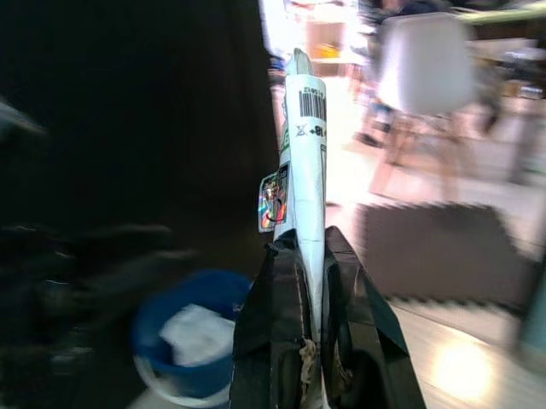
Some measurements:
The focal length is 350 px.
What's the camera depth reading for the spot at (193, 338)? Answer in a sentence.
I'd estimate 0.903 m.
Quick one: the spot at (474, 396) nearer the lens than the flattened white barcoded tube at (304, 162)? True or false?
False
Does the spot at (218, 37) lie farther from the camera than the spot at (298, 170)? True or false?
True
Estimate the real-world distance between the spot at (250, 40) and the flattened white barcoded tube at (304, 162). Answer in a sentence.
I'd say 0.913 m.
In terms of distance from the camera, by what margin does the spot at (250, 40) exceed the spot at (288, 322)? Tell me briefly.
Roughly 0.859 m farther from the camera.
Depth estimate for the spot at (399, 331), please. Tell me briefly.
Approximately 0.073 m.
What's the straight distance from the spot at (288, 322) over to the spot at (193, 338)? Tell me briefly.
Straight line: 0.929 m.
